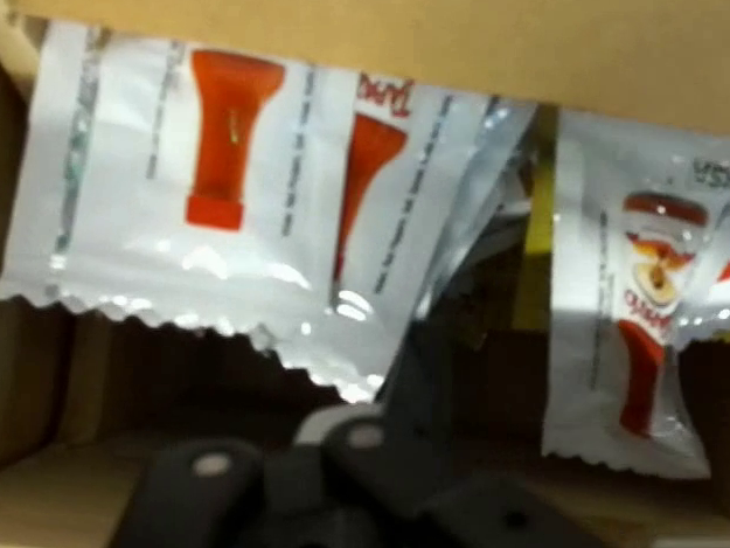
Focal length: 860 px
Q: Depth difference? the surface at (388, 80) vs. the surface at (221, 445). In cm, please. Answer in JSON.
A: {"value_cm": 3}
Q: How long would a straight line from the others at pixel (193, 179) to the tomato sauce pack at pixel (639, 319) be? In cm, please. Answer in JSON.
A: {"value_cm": 9}
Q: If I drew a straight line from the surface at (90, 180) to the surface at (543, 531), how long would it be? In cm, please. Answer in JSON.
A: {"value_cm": 10}
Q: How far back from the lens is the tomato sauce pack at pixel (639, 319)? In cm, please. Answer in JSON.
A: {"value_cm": 16}
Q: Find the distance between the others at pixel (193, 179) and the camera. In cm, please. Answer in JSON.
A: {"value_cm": 15}
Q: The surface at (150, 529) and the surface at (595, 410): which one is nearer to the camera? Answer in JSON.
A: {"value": "surface at (150, 529)"}
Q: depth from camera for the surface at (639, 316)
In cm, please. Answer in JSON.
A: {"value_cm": 16}
